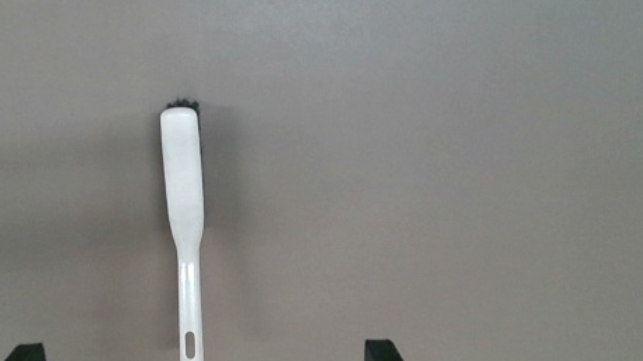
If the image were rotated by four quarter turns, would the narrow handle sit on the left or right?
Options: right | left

left

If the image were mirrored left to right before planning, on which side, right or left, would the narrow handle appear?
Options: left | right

right

